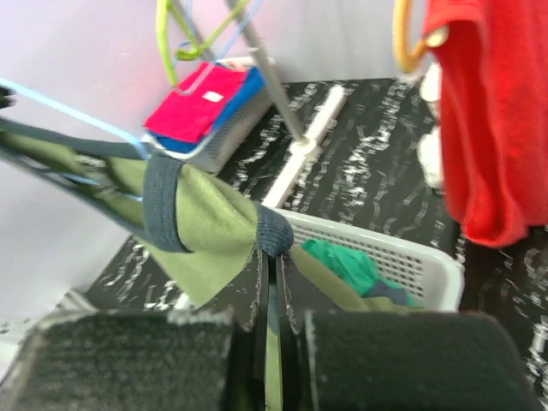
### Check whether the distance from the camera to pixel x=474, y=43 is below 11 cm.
no

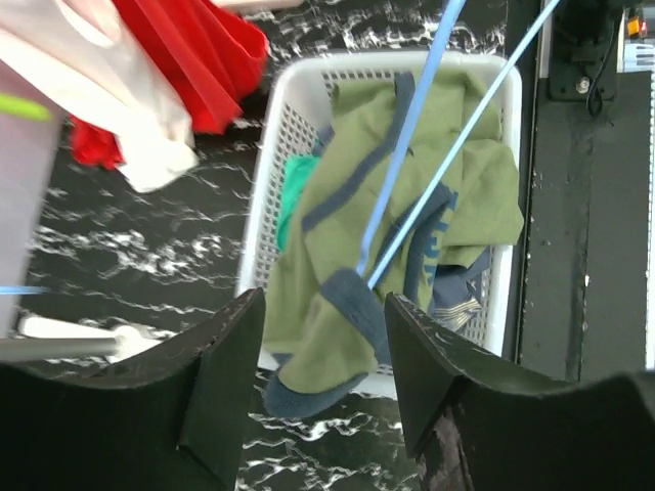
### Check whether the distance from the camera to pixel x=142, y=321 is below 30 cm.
no

